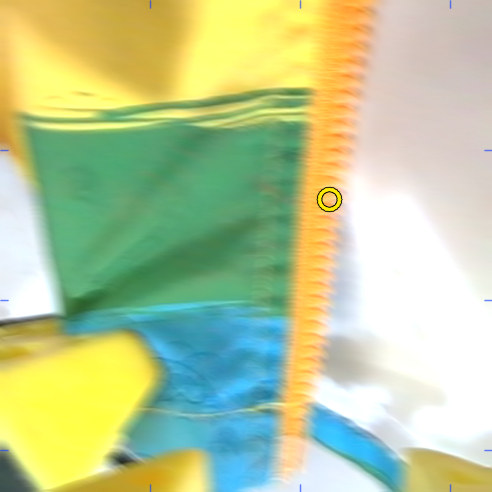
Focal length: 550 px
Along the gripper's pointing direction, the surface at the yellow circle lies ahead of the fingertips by 0.049m.
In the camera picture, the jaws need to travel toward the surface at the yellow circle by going up.
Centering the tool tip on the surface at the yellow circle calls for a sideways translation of 0.005m right.
